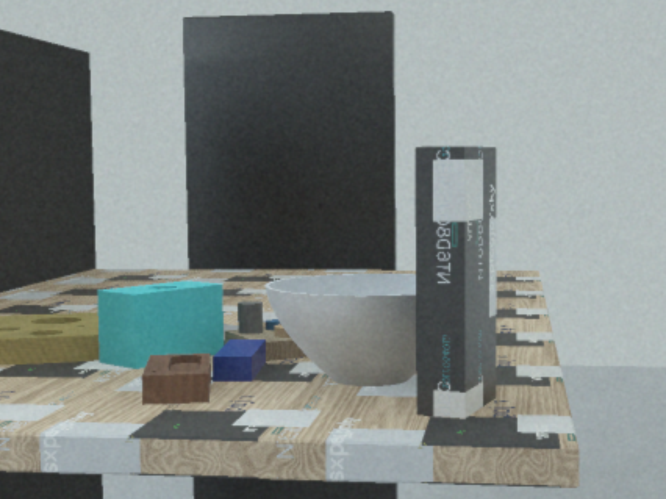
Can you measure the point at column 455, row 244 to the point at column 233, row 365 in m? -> 0.275
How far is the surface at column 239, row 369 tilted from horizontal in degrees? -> 90
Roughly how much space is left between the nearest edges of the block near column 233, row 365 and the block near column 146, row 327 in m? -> 0.043
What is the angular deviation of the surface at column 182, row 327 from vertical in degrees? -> 0
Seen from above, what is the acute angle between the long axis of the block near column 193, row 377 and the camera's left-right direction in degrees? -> 85
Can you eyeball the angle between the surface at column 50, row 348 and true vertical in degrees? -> 0
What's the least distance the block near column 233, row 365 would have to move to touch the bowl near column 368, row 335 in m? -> 0.039
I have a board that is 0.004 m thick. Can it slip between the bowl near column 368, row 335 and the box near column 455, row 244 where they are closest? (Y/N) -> Y
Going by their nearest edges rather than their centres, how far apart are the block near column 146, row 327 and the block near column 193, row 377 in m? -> 0.068
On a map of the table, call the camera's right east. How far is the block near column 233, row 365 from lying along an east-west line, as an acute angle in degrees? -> 86
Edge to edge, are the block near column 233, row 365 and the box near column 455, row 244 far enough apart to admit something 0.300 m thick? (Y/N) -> N
